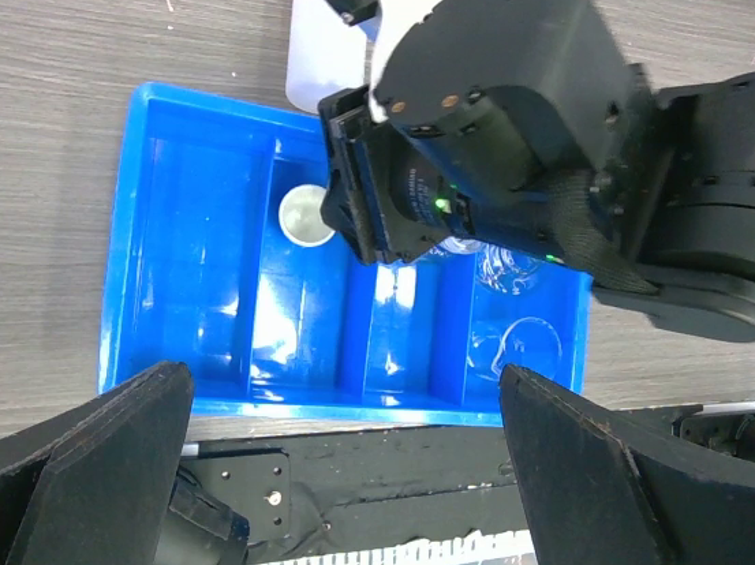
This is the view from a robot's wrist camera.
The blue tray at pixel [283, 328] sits 11 in from the gripper's fingertips.
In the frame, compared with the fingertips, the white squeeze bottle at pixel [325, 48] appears higher.
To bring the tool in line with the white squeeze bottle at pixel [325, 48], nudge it left.
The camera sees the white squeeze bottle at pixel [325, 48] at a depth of 15 in.
